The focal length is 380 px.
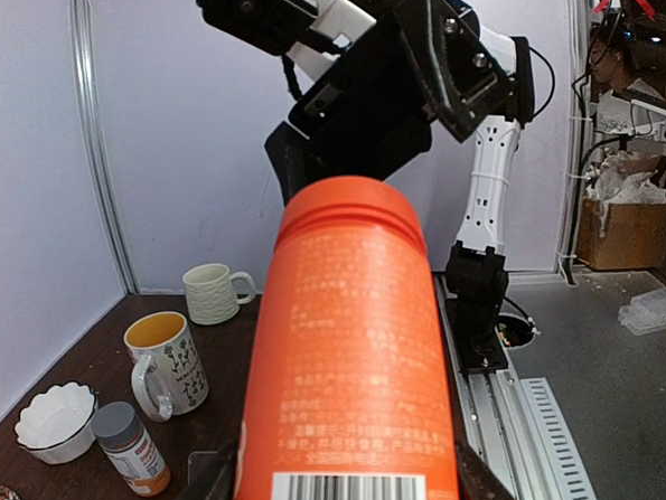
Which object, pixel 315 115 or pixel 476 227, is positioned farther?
pixel 476 227

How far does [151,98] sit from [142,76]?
0.058 metres

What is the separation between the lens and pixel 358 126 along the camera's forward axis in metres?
0.194

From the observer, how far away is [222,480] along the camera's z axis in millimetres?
66

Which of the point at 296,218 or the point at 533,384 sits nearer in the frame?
the point at 296,218

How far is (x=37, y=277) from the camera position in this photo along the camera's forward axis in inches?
22.82

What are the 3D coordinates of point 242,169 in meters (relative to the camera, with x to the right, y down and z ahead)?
(-0.184, -0.165, 0.743)

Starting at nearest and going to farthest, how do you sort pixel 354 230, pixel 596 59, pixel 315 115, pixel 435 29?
pixel 354 230 < pixel 435 29 < pixel 315 115 < pixel 596 59

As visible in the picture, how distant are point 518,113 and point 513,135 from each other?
0.111 feet

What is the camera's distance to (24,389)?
0.500m

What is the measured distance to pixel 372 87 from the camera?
6.96 inches

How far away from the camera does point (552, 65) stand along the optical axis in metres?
0.576

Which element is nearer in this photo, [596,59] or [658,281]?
[596,59]

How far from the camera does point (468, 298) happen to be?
20.20 inches

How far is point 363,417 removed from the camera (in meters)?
0.064

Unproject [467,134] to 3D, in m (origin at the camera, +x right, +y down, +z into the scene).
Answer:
(0.044, -0.038, 0.115)

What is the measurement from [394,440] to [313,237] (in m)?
0.054

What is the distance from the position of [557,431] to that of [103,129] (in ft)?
3.357

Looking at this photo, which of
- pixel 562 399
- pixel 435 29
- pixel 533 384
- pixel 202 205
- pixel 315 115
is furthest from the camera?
pixel 202 205

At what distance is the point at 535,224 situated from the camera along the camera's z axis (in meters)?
0.697

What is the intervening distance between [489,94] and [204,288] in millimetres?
597

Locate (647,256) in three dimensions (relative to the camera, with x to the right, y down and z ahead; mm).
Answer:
(724, 6, 660)

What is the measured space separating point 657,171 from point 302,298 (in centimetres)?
92.6
